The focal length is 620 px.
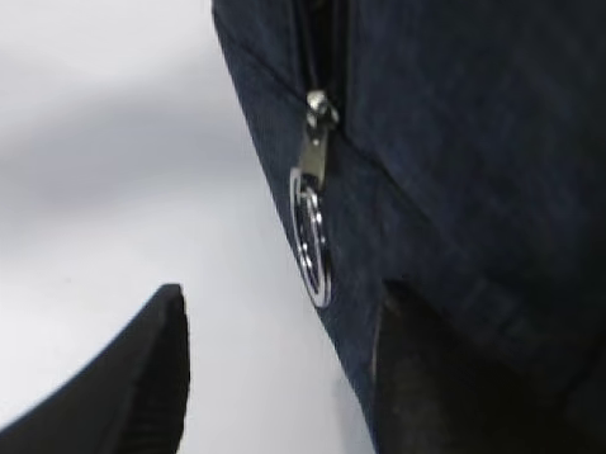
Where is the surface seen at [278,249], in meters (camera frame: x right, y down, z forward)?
(-0.009, 0.008, 0.216)

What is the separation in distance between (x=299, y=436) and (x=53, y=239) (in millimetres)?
116

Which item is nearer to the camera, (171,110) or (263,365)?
(263,365)

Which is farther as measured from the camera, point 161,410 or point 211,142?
point 211,142

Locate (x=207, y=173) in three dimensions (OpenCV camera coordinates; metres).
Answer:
(-0.037, -0.021, 0.241)

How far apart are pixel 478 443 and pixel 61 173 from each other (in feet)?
0.704

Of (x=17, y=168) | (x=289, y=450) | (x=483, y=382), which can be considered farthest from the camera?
(x=17, y=168)

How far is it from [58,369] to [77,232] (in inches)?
2.11

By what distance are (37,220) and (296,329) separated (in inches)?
4.30

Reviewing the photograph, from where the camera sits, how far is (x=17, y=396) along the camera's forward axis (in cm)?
19.1

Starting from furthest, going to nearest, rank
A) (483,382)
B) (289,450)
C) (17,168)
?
(17,168)
(289,450)
(483,382)

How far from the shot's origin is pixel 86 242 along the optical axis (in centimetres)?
22.4

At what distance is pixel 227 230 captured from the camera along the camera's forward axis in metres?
0.223

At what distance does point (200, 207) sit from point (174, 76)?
0.260ft

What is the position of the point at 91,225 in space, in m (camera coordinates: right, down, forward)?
(-0.078, -0.001, 0.229)

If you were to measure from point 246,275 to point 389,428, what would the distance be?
0.108m

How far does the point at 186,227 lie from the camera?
0.740 ft

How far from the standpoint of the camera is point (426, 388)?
0.088 m

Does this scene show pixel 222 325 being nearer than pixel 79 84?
Yes

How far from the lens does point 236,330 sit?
19.9cm

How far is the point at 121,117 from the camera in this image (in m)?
0.264

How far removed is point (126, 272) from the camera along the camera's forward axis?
216 mm

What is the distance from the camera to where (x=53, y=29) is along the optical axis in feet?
1.004
